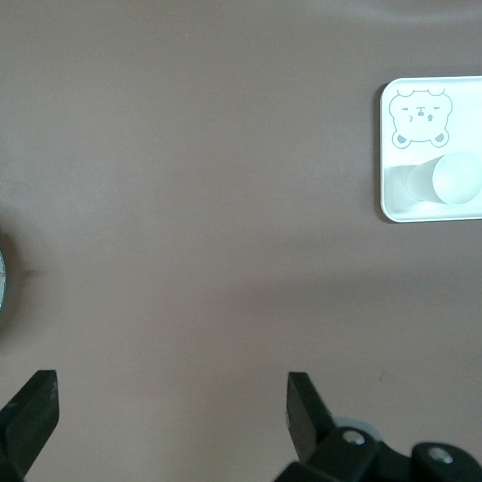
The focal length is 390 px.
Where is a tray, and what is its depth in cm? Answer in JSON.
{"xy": [476, 105], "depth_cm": 61.2}
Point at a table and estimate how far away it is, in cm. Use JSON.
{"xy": [174, 241], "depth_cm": 61.2}
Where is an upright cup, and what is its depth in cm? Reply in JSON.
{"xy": [455, 180], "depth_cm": 52.7}
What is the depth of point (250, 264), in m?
0.62
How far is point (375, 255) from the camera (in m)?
0.63
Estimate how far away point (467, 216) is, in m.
0.62
